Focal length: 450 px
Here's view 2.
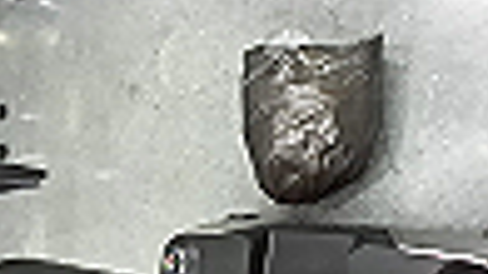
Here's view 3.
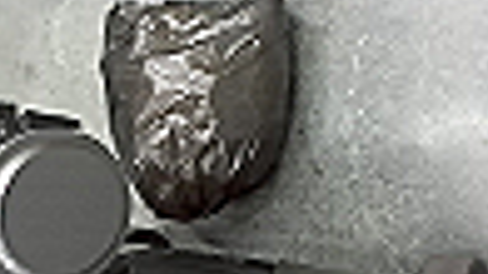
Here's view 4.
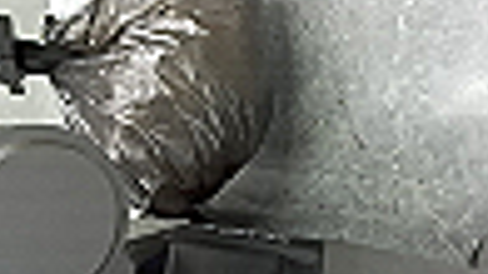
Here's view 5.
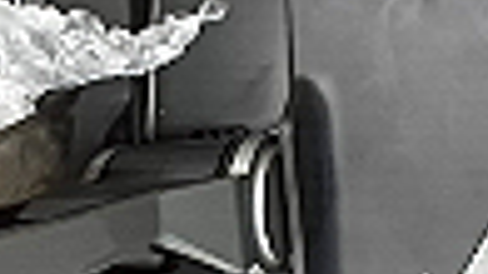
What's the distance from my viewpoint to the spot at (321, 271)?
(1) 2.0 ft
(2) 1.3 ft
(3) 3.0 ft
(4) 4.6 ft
(2) 1.3 ft
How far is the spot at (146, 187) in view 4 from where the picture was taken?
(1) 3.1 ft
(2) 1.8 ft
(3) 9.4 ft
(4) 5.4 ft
(2) 1.8 ft
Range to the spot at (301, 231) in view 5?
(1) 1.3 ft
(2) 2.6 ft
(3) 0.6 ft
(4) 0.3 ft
(1) 1.3 ft
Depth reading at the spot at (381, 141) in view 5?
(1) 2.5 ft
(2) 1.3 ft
(2) 1.3 ft
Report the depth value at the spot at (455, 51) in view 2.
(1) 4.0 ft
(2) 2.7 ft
(2) 2.7 ft
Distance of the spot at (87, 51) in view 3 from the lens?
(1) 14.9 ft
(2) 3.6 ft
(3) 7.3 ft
(2) 3.6 ft
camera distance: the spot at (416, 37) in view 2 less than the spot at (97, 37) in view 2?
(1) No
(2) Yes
(2) Yes
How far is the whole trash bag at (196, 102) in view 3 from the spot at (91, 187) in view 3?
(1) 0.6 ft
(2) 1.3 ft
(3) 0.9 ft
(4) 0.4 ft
(3) 0.9 ft
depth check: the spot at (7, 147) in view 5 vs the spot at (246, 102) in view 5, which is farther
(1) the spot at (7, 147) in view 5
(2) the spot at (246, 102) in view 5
(2) the spot at (246, 102) in view 5
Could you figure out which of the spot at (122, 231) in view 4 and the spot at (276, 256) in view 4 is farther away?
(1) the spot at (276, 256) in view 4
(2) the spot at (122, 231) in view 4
(1) the spot at (276, 256) in view 4
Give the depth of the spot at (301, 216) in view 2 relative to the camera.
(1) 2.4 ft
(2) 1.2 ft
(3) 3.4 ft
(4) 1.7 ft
(3) 3.4 ft
